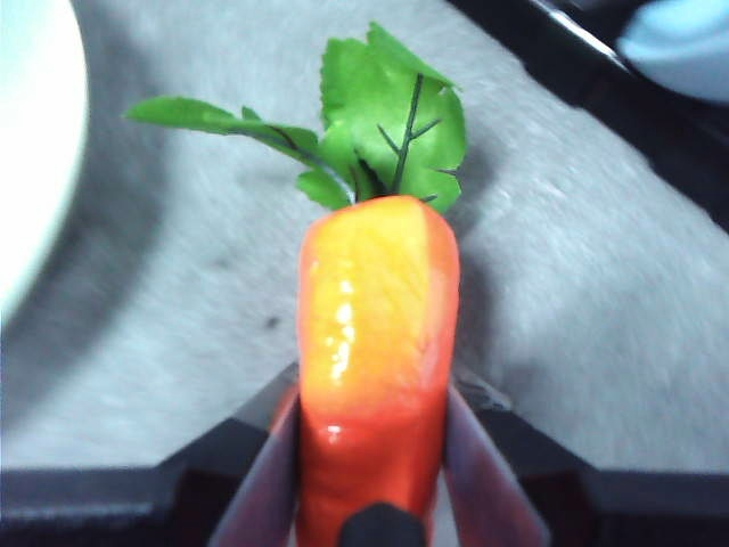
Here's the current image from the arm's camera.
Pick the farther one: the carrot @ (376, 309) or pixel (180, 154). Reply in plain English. Seen from the camera, of the carrot @ (376, 309) and pixel (180, 154) the further one is pixel (180, 154).
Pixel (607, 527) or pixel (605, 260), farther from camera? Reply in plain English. For pixel (607, 527) versus pixel (605, 260), the deeper object is pixel (605, 260).
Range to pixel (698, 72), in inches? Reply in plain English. The camera sees pixel (698, 72) at a depth of 5.7 in.
